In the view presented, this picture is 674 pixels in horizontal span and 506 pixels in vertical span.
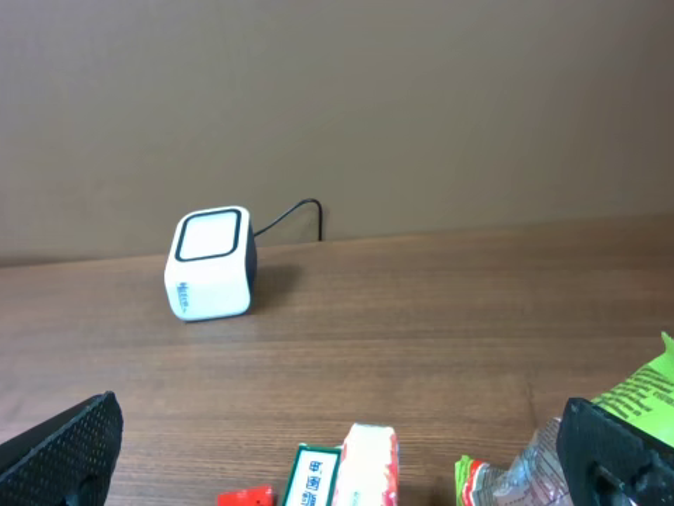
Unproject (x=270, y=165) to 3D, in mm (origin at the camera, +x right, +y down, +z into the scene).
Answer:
(-90, -119, 619)

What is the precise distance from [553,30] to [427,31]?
0.462 ft

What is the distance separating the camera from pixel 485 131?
22.29 inches

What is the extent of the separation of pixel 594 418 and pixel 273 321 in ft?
1.370

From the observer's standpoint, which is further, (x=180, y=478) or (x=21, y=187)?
(x=21, y=187)

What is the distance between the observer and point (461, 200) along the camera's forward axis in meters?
0.610

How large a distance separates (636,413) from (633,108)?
0.456 meters

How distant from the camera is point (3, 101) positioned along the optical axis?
0.621m

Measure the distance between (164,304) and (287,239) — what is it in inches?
7.74

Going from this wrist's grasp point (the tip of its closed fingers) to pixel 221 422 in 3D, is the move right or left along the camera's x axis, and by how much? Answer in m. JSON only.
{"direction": "left", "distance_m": 0.092}

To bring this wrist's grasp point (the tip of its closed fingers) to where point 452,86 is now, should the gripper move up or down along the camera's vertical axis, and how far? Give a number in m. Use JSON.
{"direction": "up", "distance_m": 0.235}

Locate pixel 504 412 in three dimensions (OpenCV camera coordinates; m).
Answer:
(0.121, 0.115, 0.326)

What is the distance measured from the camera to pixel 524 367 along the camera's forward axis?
0.365m

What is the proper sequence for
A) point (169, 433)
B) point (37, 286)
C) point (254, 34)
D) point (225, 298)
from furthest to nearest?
point (37, 286)
point (254, 34)
point (225, 298)
point (169, 433)

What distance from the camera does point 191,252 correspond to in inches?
19.94

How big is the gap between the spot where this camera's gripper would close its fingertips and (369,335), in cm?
34.3

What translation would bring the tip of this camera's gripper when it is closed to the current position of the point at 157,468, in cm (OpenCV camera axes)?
(-12.9, 12.0, 23.1)

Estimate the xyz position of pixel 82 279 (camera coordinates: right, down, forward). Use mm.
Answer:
(-368, 38, 657)

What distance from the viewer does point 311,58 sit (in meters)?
0.549

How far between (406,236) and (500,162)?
15.4 centimetres

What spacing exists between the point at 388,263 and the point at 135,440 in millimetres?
330

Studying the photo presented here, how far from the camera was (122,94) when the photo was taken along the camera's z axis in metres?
0.597

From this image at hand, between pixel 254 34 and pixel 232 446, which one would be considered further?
pixel 254 34

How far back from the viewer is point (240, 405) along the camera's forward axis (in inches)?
14.71

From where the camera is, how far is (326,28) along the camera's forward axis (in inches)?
20.91

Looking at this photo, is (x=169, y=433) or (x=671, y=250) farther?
(x=671, y=250)

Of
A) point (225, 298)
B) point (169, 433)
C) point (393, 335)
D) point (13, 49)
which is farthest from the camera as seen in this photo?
point (13, 49)
